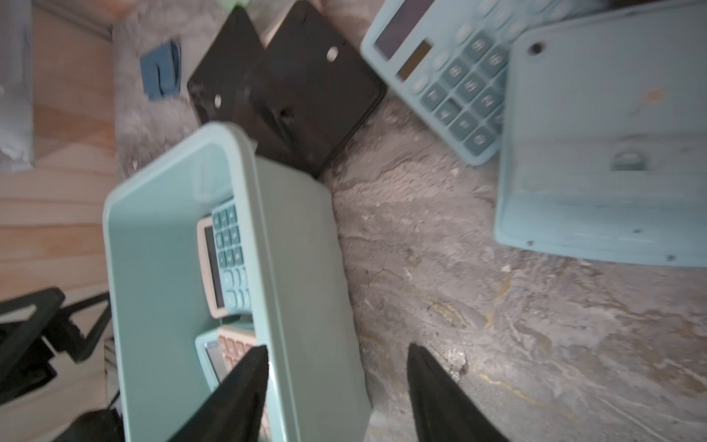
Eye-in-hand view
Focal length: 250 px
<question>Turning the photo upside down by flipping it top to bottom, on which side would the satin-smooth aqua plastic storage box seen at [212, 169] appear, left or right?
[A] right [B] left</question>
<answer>B</answer>
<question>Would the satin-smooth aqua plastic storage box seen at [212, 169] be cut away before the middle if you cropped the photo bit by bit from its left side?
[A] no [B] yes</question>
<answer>B</answer>
